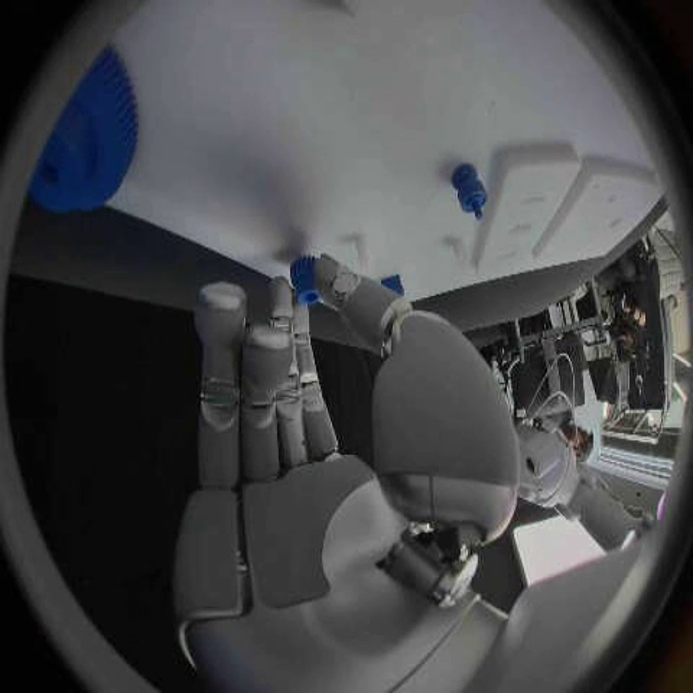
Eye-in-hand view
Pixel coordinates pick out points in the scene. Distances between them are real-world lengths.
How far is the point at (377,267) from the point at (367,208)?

6.4 centimetres

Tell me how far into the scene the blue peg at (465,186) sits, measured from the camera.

6.7 centimetres

